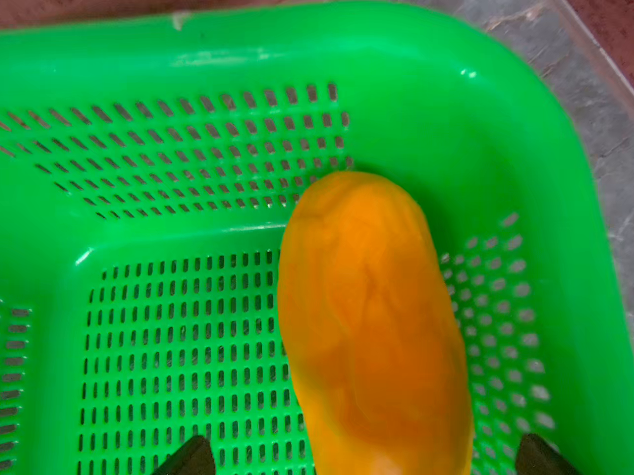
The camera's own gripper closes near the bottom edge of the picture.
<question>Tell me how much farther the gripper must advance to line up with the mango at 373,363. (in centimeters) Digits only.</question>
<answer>2.4</answer>
